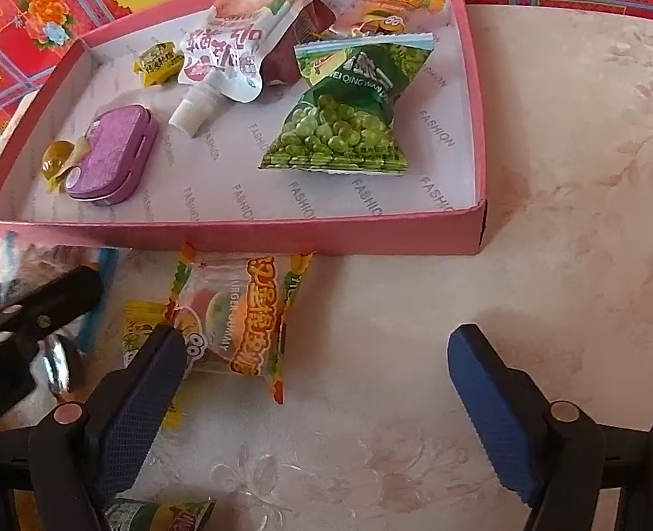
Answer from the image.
What's the depth to the gummy packet at pixel <239, 320>, in mm? Just the number.
125

What's the depth to the spot at <52, 264>, in mm? Just the number.
158

What's the depth to the spot at <24, 135>, in mm? Just the number.
216

What's the depth to the spot at <449, 347>, in mm? Just the number.
116

What's the depth to the spot at <607, 99>, in mm? Just the number.
143

What's the depth to the spot at <485, 85>, in mm? Just the number.
164

